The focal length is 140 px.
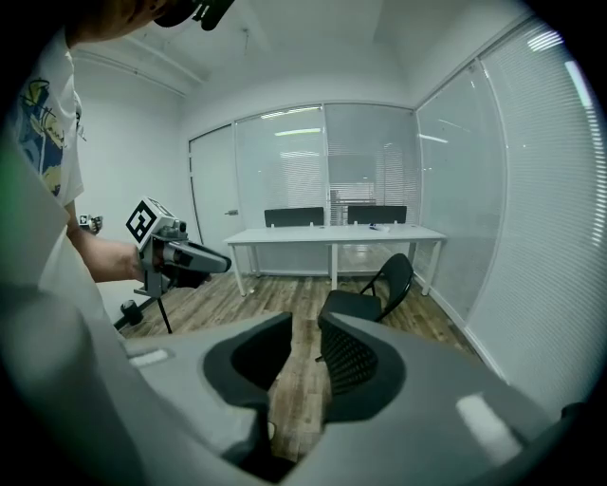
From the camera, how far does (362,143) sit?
148.8 cm

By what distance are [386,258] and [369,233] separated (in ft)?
2.71

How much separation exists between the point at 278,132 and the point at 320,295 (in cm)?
214.6

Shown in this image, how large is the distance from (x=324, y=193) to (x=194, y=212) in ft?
7.12

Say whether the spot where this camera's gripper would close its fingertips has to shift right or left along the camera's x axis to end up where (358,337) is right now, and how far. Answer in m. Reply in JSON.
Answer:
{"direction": "right", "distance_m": 0.038}

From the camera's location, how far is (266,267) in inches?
85.36

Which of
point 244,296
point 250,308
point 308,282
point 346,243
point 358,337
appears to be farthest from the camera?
point 308,282

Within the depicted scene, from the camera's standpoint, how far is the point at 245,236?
5.121ft

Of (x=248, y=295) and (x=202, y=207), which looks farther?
(x=202, y=207)

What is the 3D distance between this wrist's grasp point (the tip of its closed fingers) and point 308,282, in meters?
1.91

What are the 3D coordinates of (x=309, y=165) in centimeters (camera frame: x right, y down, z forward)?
(5.2, -96.1, 166.0)

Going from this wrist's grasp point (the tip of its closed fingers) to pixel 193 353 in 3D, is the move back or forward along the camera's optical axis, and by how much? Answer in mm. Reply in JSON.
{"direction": "back", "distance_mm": 67}

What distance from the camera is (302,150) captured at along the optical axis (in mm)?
1616

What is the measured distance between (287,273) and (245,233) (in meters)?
0.87

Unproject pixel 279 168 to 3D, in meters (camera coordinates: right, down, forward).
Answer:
(-0.340, -0.959, 1.715)

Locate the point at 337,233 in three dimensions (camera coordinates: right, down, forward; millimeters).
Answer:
(325, -87, 1445)

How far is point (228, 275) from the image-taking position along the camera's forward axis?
219.6 cm

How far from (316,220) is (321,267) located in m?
0.69

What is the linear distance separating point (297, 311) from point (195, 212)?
7.520 feet

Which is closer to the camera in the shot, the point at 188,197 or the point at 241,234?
the point at 241,234

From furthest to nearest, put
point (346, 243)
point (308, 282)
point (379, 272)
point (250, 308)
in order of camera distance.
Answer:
point (308, 282) > point (250, 308) > point (346, 243) > point (379, 272)

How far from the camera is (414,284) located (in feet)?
5.28

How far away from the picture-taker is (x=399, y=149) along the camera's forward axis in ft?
4.68

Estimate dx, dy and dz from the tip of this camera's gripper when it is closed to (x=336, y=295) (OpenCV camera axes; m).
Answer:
(0.242, 0.355, 0.935)

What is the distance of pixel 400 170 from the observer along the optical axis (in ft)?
4.94

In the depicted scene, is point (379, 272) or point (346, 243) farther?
point (346, 243)

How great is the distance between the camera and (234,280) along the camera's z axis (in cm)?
205.7
